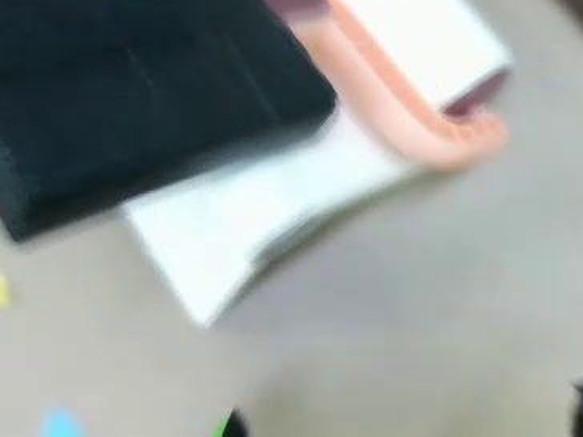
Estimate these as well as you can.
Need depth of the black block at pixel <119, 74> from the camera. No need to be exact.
0.12 m
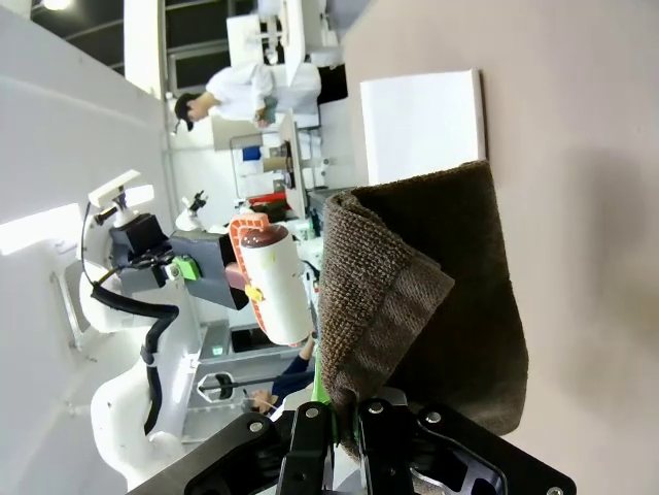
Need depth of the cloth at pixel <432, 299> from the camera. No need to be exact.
0.11 m
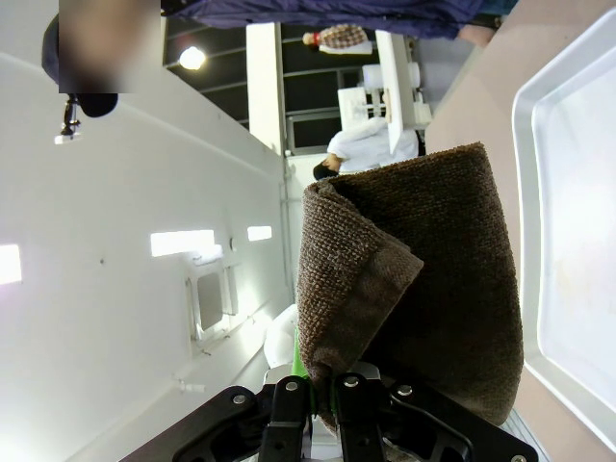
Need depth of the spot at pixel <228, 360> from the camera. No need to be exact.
3.48 m
